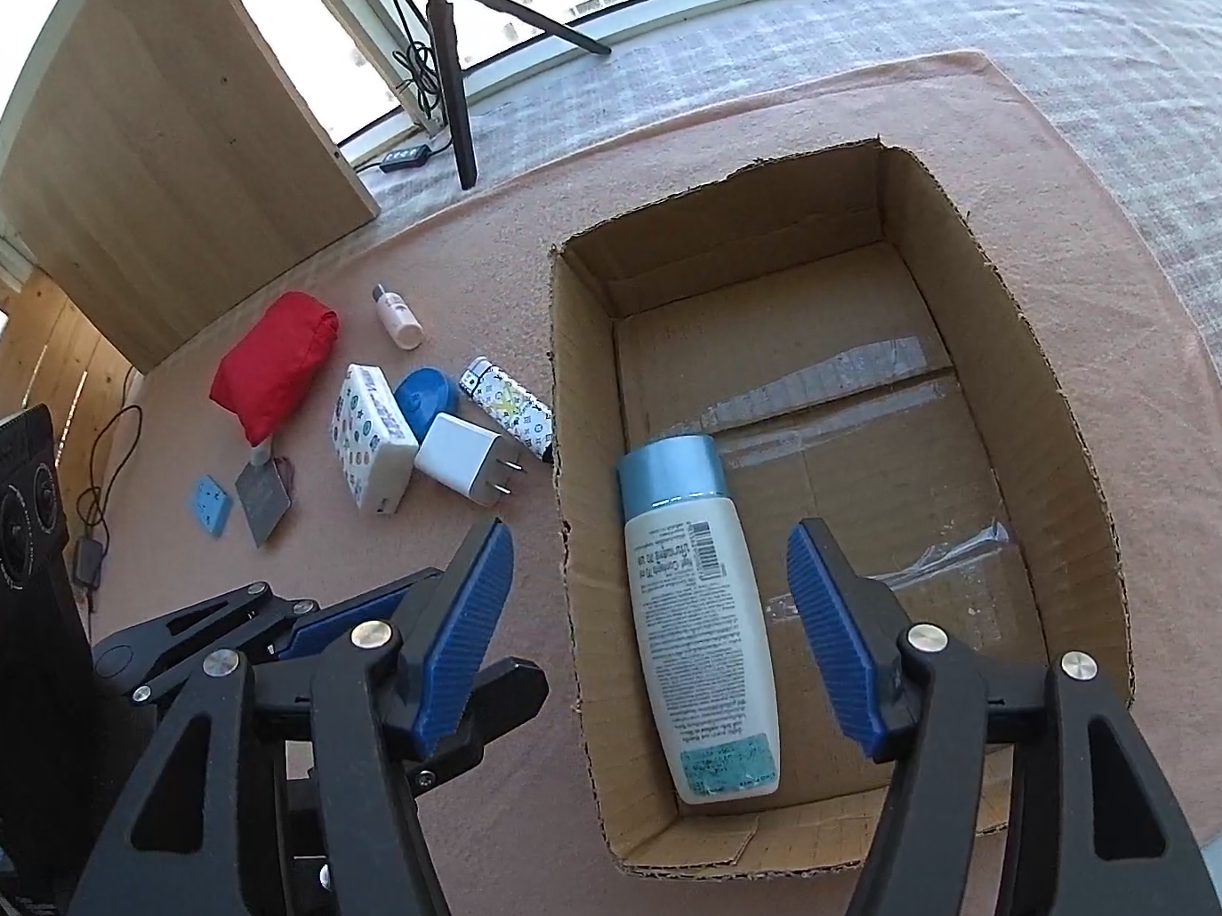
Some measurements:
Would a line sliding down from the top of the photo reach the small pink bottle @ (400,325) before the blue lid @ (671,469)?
yes

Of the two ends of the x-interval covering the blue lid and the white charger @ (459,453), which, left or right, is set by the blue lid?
right

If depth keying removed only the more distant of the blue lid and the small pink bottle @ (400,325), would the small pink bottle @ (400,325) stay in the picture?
no

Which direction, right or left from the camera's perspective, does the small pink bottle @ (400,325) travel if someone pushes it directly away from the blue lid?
left

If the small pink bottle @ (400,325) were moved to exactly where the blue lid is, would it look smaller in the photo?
no

